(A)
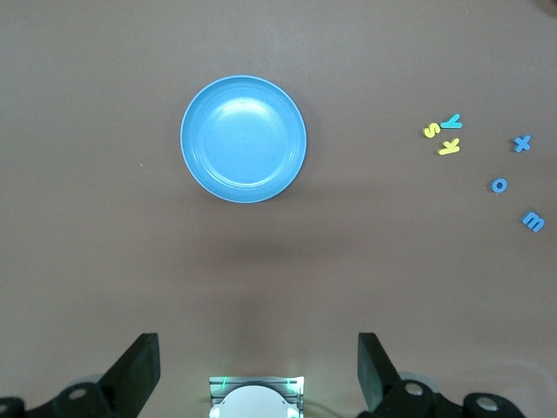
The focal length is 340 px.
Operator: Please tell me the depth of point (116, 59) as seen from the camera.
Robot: I'd say 513 mm.
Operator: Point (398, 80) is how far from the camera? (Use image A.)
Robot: I'd estimate 524 mm.
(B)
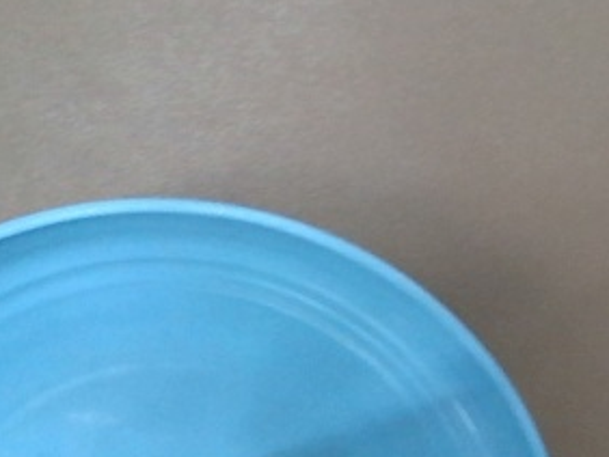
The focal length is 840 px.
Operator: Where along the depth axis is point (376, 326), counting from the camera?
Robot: Approximately 198 mm.
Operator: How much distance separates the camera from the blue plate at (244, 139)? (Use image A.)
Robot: 545 mm or so.
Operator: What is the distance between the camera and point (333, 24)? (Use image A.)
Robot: 500 mm from the camera.
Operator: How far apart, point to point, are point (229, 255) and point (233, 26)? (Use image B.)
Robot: Looks like 57 mm.
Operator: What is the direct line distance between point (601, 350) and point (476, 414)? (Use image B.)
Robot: About 47 mm apart.
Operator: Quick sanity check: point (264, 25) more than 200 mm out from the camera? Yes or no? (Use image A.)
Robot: Yes
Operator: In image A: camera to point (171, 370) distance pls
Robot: Roughly 686 mm from the viewpoint.
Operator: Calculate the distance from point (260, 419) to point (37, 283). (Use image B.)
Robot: Roughly 63 mm in a straight line.
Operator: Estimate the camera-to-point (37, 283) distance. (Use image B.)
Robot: 192 mm from the camera.
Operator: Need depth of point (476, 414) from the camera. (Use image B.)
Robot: 199 mm, roughly.
